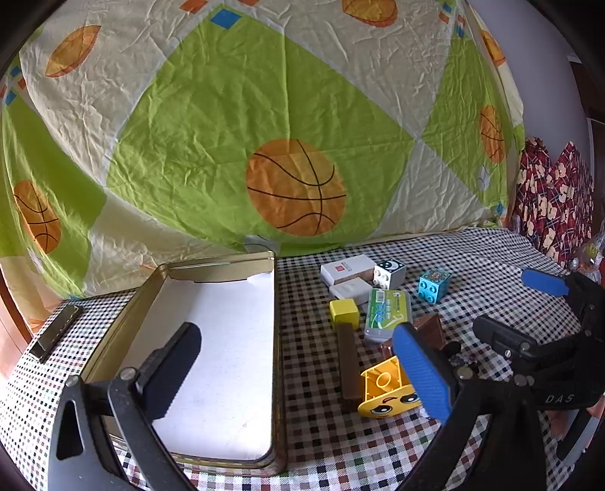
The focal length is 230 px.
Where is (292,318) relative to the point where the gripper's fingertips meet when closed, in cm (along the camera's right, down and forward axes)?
(-0.3, 4.0, 14.8)

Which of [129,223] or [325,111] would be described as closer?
[325,111]

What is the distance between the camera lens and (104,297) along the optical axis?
1.110 feet

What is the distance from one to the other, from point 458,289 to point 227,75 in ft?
1.494

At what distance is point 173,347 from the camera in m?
0.081

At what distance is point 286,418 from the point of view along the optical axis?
0.521 ft

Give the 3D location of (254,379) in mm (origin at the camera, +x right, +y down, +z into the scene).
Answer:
(-39, 115, 195)

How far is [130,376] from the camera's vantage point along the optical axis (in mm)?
60

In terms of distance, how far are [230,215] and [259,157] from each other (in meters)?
0.096

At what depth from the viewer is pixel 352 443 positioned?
13.0cm

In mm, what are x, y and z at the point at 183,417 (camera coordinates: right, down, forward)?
(-100, 142, 152)

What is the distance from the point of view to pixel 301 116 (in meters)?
0.291

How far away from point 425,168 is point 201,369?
48.0 cm

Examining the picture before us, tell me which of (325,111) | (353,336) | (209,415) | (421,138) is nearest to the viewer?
(209,415)

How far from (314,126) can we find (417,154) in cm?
20.5

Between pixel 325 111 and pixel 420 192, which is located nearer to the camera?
pixel 325 111

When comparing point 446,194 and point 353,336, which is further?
point 446,194

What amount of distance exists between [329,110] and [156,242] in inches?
13.86

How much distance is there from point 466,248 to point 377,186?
236 mm

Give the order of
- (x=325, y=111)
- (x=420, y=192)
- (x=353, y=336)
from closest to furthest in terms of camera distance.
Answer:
(x=353, y=336) < (x=325, y=111) < (x=420, y=192)

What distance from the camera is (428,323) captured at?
18.8 cm

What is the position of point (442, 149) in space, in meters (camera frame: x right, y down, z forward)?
(0.296, -0.220, 0.360)

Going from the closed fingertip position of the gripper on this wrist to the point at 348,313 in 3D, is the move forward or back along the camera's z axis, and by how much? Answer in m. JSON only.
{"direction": "forward", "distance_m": 0.105}

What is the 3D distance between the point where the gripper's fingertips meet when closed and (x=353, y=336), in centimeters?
10.6

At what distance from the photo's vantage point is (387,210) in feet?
1.276

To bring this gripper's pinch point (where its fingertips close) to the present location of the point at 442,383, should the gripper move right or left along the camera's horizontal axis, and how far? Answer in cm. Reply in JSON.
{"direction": "right", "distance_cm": 5.1}

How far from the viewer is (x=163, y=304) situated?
0.297m
